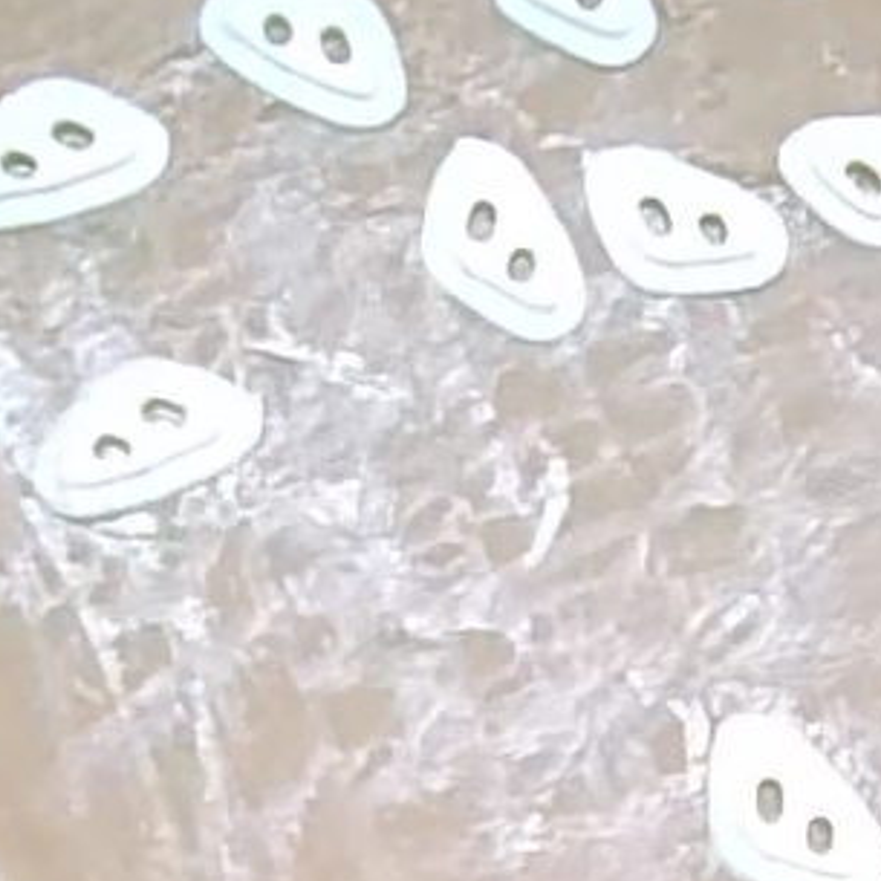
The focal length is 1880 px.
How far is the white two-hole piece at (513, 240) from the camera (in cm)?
22.8
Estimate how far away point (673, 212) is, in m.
0.229
